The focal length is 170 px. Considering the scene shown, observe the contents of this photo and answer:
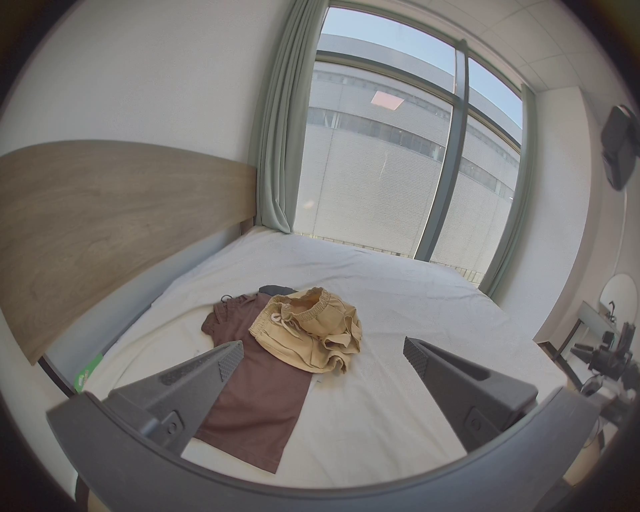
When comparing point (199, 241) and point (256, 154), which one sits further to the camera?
point (256, 154)

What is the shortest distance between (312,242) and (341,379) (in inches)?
40.23

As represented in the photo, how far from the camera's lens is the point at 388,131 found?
123.8 cm

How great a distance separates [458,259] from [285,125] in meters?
2.08

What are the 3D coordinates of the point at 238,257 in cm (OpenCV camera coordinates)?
(-40.3, 0.6, 81.4)

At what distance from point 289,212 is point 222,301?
985 millimetres

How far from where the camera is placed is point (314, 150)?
1.30 m

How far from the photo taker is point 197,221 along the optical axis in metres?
0.66

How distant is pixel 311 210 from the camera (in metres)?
1.48

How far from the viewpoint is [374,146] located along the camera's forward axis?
1.29 metres

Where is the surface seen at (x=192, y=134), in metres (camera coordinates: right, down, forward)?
(-0.523, -0.501, 0.517)

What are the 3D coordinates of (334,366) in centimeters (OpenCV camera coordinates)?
(3.5, 26.2, 36.9)

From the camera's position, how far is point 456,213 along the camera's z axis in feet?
4.58

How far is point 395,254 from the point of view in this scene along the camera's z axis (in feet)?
5.40

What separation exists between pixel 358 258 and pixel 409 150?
3.607 feet

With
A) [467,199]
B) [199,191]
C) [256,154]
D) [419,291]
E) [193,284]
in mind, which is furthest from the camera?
[467,199]

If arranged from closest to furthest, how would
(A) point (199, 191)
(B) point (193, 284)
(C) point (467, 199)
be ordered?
(B) point (193, 284) → (A) point (199, 191) → (C) point (467, 199)

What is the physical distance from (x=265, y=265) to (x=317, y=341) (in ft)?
1.61

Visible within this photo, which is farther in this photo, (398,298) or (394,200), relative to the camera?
(394,200)

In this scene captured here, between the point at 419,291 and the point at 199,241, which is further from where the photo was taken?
the point at 419,291

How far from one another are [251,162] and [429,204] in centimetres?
161.6

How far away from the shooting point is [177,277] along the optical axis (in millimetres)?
605

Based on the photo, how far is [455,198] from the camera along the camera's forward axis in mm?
1343
